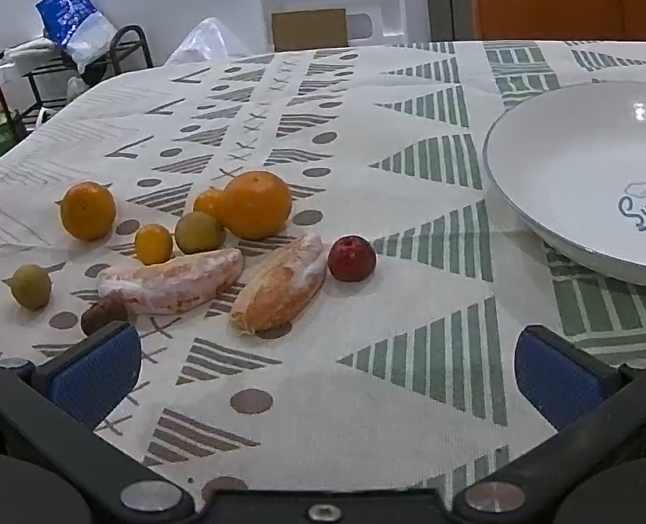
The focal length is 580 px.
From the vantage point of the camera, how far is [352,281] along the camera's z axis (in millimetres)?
311

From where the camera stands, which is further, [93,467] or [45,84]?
[45,84]

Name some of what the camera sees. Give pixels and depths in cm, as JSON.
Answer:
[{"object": "patterned desk", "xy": [409, 297], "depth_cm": 29.5}]

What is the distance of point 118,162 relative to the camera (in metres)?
0.464

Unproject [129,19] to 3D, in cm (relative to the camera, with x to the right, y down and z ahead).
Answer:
(-71.3, -86.8, 192.0)

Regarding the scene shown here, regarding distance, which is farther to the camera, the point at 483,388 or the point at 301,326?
the point at 301,326

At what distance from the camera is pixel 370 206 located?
36.3 cm

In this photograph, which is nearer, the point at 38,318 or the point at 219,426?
the point at 219,426

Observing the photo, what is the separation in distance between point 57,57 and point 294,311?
2034mm

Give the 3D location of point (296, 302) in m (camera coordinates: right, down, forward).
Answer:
(-0.013, 0.020, 0.294)

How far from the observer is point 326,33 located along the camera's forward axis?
1.757 m

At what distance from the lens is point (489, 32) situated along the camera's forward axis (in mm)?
702

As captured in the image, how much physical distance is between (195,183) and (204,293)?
123mm

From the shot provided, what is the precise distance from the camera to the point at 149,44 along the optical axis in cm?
196.5

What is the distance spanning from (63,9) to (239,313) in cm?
193.1

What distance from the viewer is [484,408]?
0.235m

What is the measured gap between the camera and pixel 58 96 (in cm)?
212.0

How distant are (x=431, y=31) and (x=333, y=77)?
1346 mm
